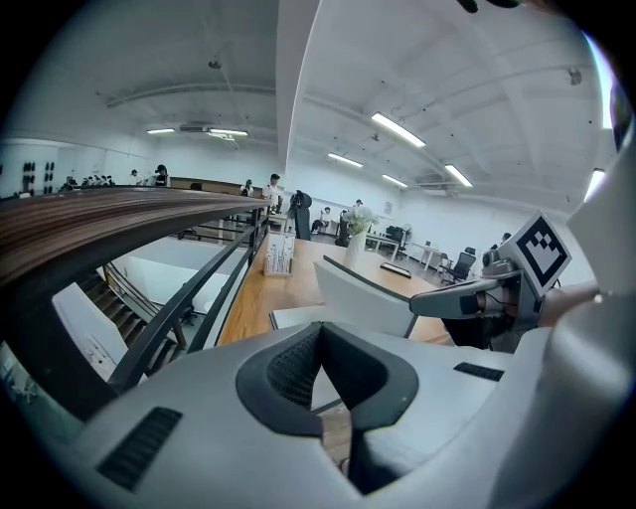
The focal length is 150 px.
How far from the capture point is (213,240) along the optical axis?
252.6 cm

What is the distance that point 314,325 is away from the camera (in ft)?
0.322

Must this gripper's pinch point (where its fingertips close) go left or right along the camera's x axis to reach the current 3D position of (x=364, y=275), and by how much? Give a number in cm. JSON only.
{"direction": "right", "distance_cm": 21.1}

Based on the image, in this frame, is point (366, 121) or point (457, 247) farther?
point (457, 247)

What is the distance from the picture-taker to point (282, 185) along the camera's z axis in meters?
5.384

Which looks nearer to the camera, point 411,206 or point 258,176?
point 258,176

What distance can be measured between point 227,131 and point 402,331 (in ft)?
18.767

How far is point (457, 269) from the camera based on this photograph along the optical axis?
3.353 m

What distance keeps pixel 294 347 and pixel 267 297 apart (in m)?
0.317

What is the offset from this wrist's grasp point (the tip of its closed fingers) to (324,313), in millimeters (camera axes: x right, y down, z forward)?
(7, 97, 237)

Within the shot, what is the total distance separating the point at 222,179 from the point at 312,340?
6.304m

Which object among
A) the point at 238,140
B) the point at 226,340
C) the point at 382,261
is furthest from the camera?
the point at 238,140

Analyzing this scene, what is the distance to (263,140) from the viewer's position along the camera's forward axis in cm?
439.2

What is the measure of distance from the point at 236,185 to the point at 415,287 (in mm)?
6014

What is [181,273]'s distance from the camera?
2061 mm

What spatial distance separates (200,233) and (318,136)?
4.440 metres

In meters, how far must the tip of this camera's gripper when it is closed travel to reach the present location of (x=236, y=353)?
0.070

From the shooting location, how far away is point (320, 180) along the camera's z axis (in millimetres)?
5585

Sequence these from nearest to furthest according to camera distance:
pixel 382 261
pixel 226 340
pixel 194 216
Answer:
pixel 226 340 → pixel 194 216 → pixel 382 261

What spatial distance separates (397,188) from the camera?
6.129 metres

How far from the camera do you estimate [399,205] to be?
245.76 inches

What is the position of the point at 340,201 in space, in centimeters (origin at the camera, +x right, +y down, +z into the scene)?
(89.1, -204.3, 586.5)

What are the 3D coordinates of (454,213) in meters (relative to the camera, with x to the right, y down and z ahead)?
(5.160, -1.453, 4.421)

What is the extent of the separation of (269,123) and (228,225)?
3334 mm

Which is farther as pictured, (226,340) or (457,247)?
(457,247)

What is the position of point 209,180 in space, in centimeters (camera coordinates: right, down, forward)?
(-395.6, -258.2, 441.9)

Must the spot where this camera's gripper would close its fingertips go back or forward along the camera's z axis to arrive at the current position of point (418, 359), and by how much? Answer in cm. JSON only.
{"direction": "back", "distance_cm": 5.8}
